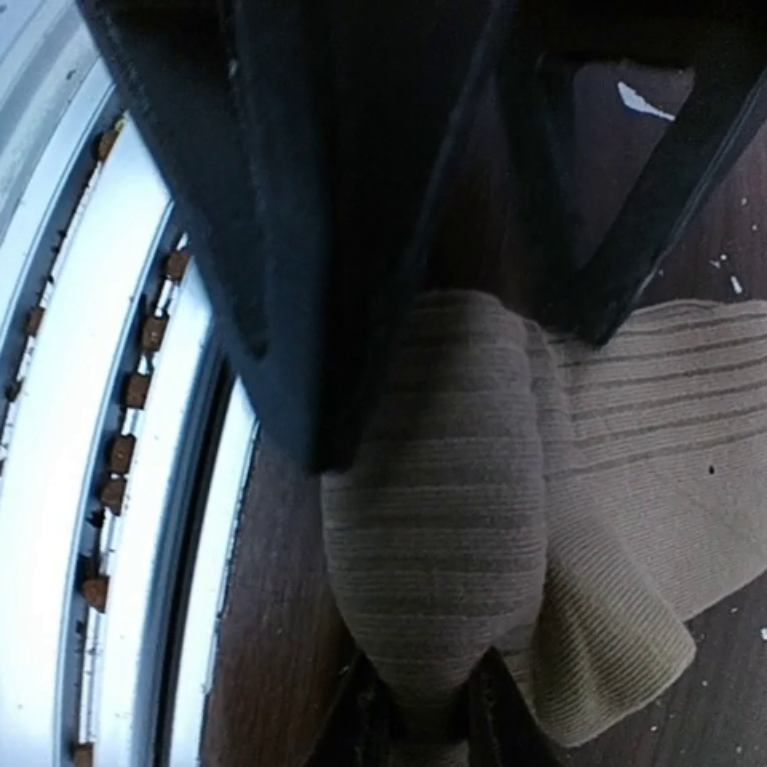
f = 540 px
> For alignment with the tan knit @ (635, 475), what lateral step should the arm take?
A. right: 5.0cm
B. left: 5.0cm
A
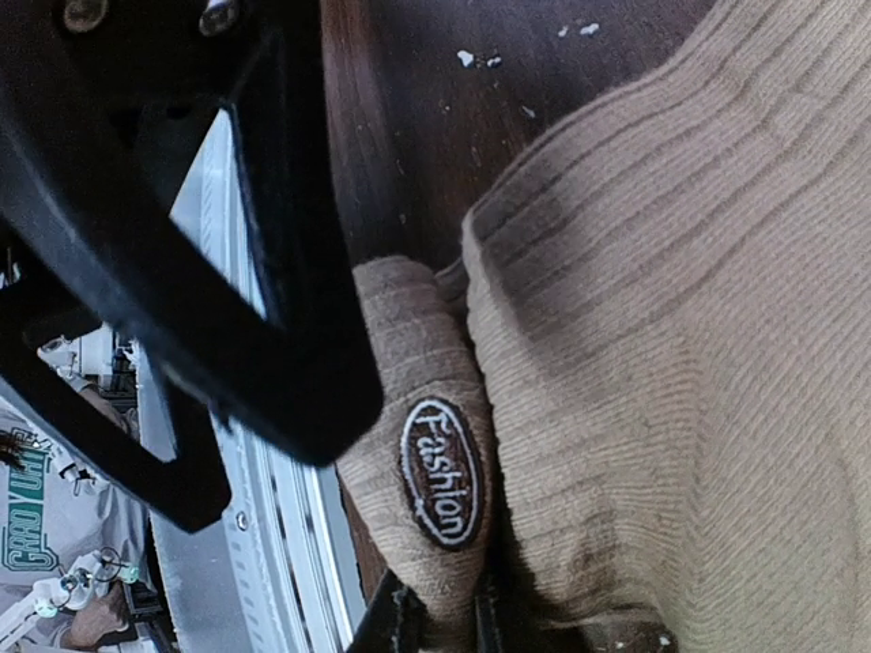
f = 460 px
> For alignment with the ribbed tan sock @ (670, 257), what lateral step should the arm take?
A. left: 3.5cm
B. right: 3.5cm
B
